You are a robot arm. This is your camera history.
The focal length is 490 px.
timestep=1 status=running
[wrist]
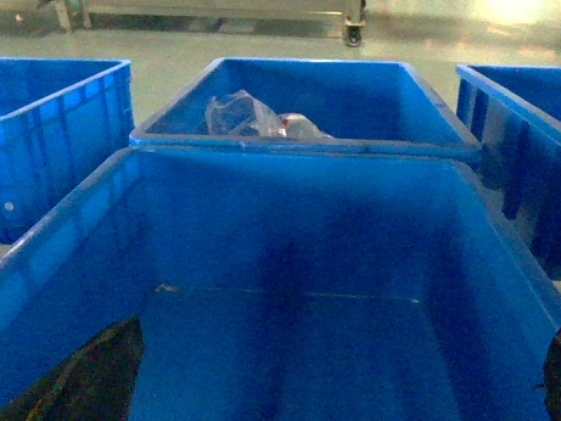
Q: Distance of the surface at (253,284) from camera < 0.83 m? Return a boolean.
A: True
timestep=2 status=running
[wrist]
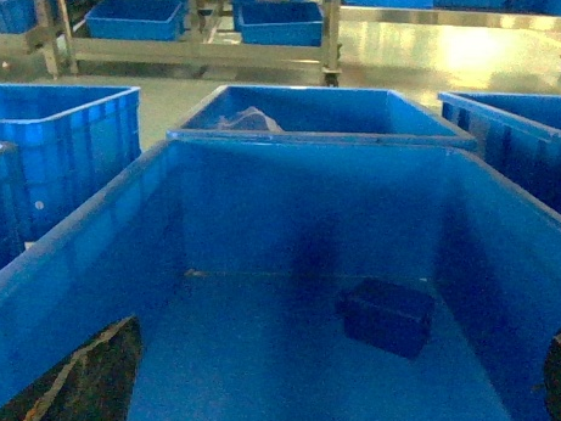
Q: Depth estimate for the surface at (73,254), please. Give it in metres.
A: 0.28 m from the camera.
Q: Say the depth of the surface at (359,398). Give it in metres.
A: The camera is 0.39 m from the surface at (359,398).
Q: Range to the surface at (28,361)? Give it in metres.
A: Close to 0.24 m.
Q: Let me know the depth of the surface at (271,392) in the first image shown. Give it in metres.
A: Depth: 0.41 m.
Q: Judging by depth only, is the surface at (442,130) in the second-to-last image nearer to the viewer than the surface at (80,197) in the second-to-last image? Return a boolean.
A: False
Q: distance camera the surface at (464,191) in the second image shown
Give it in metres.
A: Roughly 0.47 m.
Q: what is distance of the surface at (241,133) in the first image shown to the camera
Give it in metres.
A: It's 0.67 m away.
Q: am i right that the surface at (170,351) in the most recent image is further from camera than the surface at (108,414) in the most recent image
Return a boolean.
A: True
